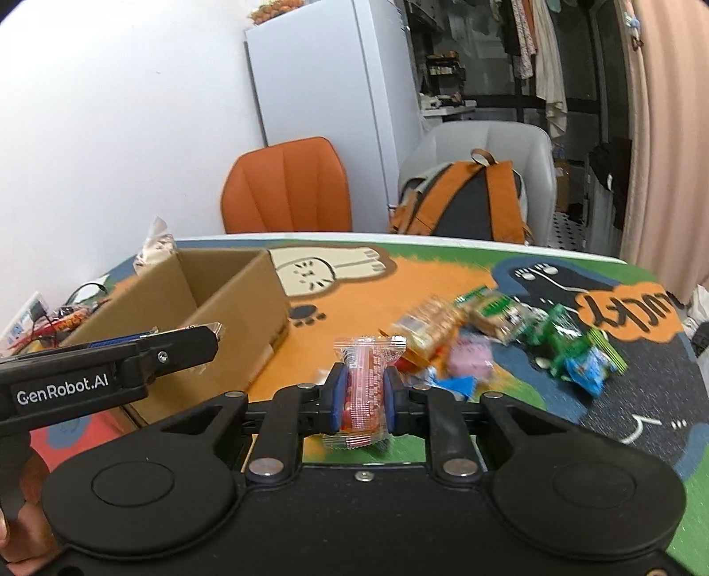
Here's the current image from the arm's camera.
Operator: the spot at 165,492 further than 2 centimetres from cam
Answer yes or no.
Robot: yes
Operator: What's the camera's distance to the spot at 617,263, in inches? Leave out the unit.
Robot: 14.5
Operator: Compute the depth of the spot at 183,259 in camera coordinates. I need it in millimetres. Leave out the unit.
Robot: 363
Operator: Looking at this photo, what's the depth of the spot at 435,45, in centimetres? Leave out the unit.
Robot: 244.9
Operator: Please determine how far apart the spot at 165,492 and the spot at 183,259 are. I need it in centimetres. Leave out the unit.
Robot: 37.8
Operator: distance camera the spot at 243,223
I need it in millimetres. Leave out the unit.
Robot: 1113
